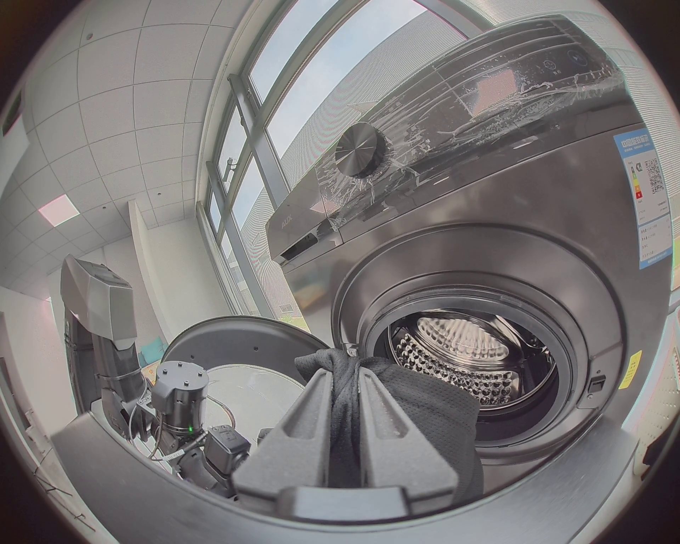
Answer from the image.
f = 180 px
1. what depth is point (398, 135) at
~14.4cm
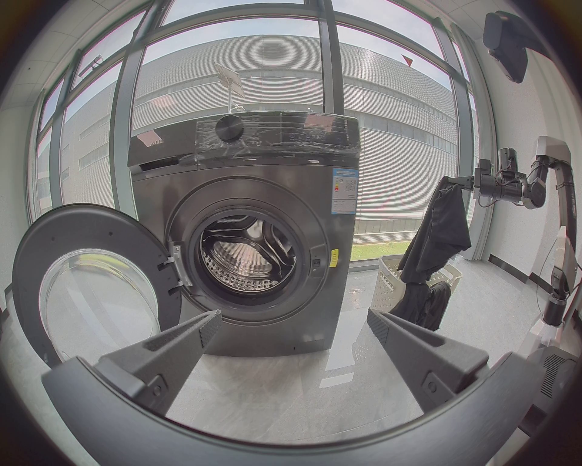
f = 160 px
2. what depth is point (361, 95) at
~79.2cm
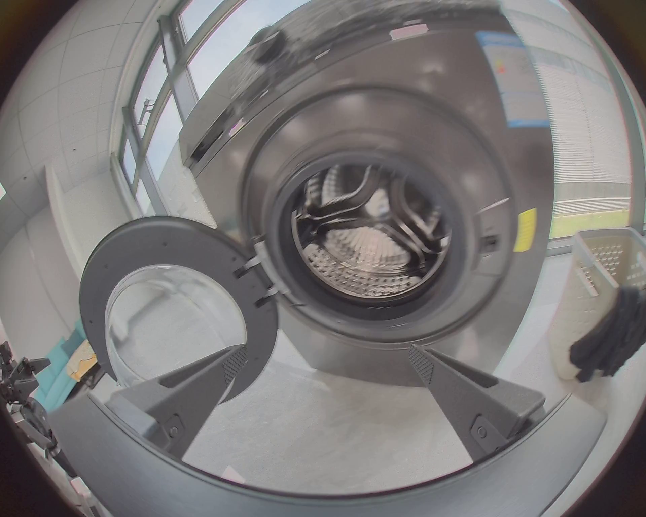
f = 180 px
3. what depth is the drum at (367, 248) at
~55.6cm
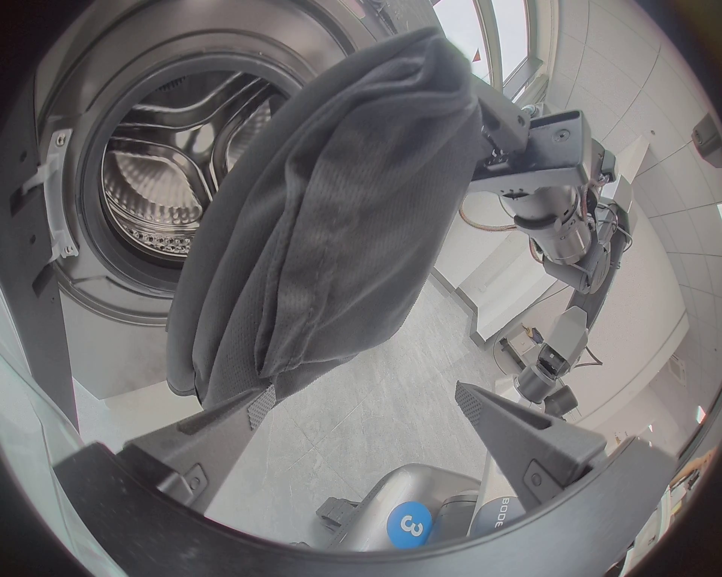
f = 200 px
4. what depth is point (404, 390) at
~78.7cm
